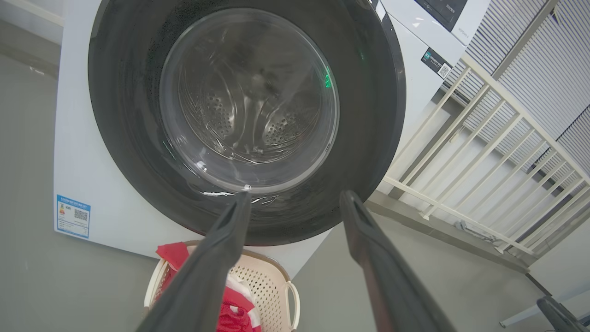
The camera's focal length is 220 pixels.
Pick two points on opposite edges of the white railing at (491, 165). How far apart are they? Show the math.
True span: about 96.2 cm
Edge pixels: (443, 219), (534, 120)
Span in the image = sqrt((534 - 443)^2 + (219 - 120)^2) = 134 px
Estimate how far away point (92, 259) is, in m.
0.51
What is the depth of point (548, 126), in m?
1.57
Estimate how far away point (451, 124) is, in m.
1.58
